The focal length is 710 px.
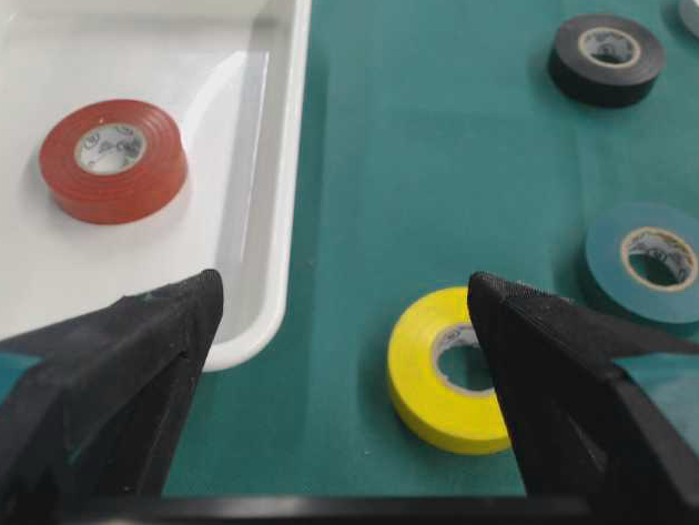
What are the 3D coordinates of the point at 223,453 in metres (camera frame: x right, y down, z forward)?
(-0.055, 0.083, 0.306)

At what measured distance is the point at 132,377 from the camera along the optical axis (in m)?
0.110

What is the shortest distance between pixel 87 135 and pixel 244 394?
0.547 feet

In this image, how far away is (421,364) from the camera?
312mm

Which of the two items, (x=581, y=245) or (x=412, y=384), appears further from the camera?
(x=581, y=245)

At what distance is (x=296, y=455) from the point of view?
30.7 cm

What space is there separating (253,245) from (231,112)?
10.3cm

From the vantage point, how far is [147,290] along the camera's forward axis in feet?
1.143

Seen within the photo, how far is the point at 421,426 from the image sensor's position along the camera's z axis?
304mm

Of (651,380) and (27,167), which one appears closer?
(651,380)

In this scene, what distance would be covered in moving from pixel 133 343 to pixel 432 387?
21.2 cm

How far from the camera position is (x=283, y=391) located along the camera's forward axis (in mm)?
323

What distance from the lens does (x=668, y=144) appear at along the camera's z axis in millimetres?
414

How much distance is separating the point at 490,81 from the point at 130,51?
0.228 metres

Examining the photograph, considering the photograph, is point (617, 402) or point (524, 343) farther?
point (524, 343)

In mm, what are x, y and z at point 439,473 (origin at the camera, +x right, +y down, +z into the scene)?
(39, 91, 305)

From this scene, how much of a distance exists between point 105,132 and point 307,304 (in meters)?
0.148

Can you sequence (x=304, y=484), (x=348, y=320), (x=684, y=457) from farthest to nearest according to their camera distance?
(x=348, y=320)
(x=304, y=484)
(x=684, y=457)

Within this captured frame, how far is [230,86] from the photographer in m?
0.429

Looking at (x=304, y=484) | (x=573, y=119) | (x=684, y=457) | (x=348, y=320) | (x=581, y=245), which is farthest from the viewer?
(x=573, y=119)

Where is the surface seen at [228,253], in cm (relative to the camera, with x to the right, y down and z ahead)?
(-6.2, -0.5, 36.2)

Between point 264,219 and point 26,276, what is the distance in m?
0.124

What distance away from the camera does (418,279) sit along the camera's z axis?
35.8 centimetres
